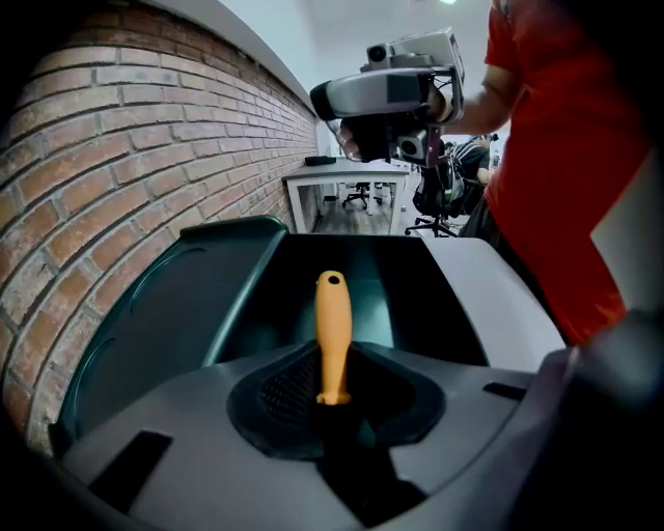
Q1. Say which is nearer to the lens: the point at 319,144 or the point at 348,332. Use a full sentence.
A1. When the point at 319,144 and the point at 348,332 are compared by distance to the camera, the closer is the point at 348,332.

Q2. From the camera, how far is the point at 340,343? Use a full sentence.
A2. The distance between the lens and the point at 340,343 is 9.7 centimeters.

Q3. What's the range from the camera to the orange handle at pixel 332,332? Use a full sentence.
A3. From the lens, the orange handle at pixel 332,332 is about 9.9 centimeters away.

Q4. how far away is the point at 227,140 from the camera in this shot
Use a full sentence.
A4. The distance from the camera to the point at 227,140 is 42.1 centimeters.

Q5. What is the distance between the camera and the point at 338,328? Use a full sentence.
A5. The camera sees the point at 338,328 at a depth of 10.1 centimeters.

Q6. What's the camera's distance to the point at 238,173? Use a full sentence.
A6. Measured from the camera, the point at 238,173 is 51.3 centimeters away.

